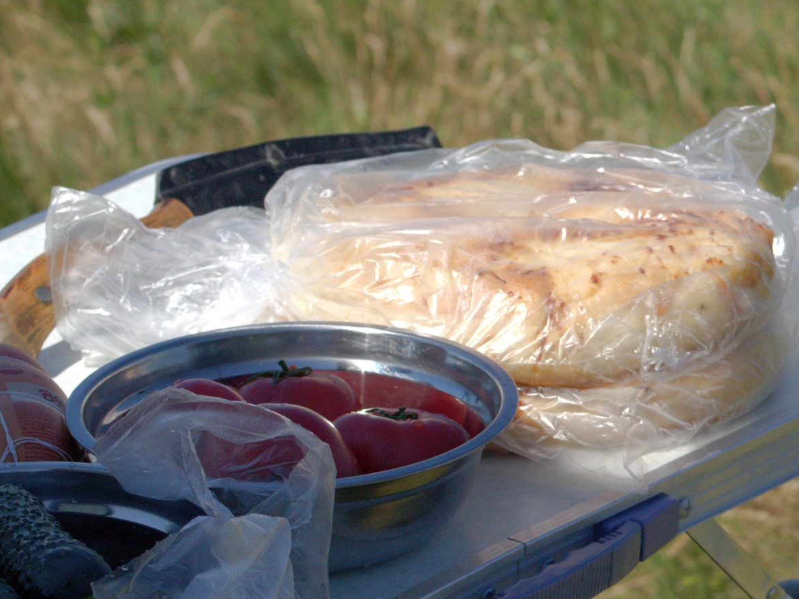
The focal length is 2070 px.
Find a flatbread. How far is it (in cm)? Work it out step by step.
Position in the image: (536, 268)
Edge pixels: (277, 239), (775, 294)
Size in the image = √((775 − 277)² + (294 − 239)²) = 501 px
Real size ≈ 29.7 cm
Depth = focal length × real size ÷ size in the image = 2070 × 29.7 ÷ 501 = 122.7 cm
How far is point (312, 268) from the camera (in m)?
1.286
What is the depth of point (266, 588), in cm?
93.2
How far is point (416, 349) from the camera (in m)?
1.184
